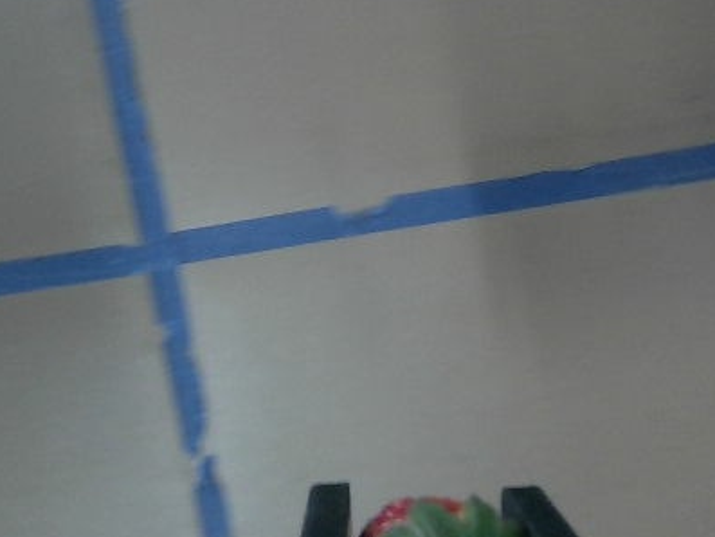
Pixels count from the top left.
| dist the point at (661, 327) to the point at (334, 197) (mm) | 103 |
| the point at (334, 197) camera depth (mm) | 245 |
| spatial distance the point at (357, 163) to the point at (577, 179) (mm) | 64 |
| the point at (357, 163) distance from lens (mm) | 244 |
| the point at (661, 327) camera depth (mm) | 245 |
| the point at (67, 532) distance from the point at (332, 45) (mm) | 170 |
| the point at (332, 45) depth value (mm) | 240 |
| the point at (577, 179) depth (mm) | 240 |
